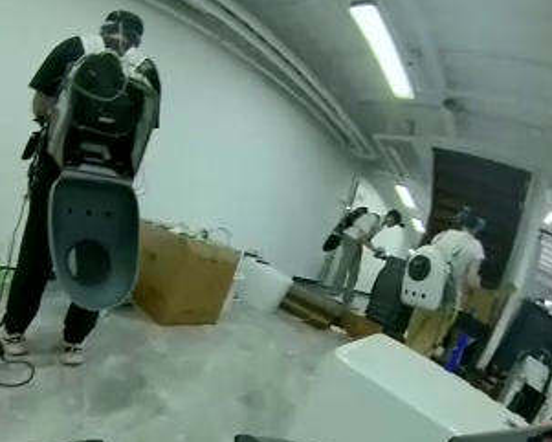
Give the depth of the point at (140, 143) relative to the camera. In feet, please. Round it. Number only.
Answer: 3
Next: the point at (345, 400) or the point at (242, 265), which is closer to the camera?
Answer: point at (345, 400)
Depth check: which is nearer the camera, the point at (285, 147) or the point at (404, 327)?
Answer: point at (404, 327)
